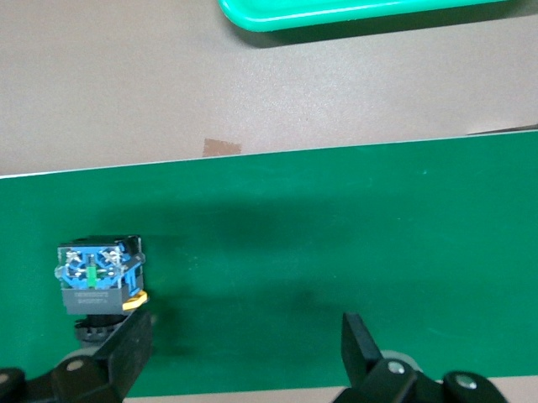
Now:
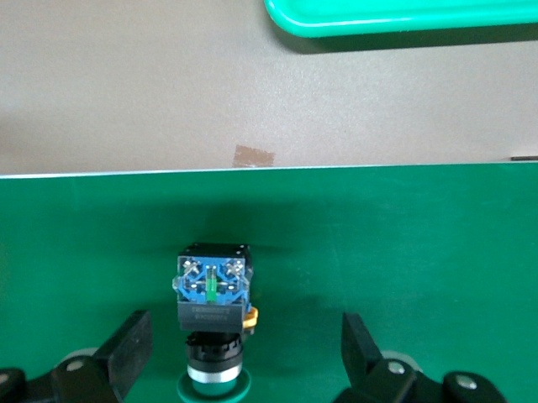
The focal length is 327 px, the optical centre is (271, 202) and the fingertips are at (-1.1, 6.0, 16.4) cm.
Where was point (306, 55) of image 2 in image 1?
[264, 49]
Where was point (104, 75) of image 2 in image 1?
[76, 79]
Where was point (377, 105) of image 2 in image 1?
[335, 92]
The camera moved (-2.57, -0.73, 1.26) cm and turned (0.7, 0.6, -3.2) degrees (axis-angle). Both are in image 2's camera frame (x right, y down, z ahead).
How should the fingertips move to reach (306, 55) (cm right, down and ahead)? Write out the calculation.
Match in image 1: (264, 49)
Lens distortion: small
Without the rotation = (264, 49) rotated by (-0.7, -0.6, 3.2) degrees = (269, 54)
Shift in x = 269 - 306 = -37 px
Pixels from centre = 269 - 271 = -2 px
Depth = (focal length * move right - pixels from centre * move ahead) / shift = (327 * (-2.57) - (-2) * 1.26) / (-37) = (-840.39 - (-2.52)) / (-37) = -837.87 / (-37) = 22.6 cm
Right of the camera ~ 2.5 cm
Down from the camera ~ -10.3 cm
Offset = (right, down, depth) - fingertips = (2.5, -10.3, 22.6) - (-1.1, 6.0, 16.4) = (3.6, -16.3, 6.2) cm
If I closed now, would that point be between the fingertips? no
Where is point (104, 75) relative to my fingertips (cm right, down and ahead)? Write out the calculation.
Match in image 1: (76, 79)
Lens distortion: small
Without the rotation = (76, 79) rotated by (-0.7, -0.6, 3.2) degrees = (79, 72)
Shift in x = 79 - 104 = -25 px
Pixels from centre = 79 - 271 = -192 px
Depth = (focal length * move right - pixels from centre * move ahead) / shift = (327 * (-2.57) - (-192) * 1.26) / (-25) = (-840.39 - (-241.92)) / (-25) = -598.47 / (-25) = 23.9 cm
Right of the camera ~ -12.3 cm
Down from the camera ~ -9.4 cm
Offset = (right, down, depth) - fingertips = (-12.3, -9.4, 23.9) - (-1.1, 6.0, 16.4) = (-11.2, -15.4, 7.5) cm
If I closed now, would that point be between the fingertips? no
